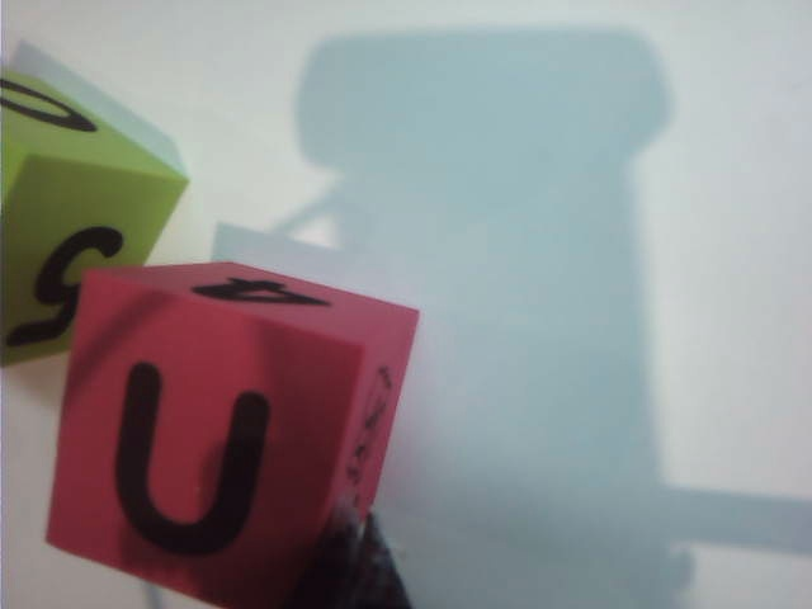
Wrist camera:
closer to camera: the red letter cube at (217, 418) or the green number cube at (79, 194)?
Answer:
the red letter cube
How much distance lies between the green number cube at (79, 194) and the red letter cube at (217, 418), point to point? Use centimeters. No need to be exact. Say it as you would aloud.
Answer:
six centimetres
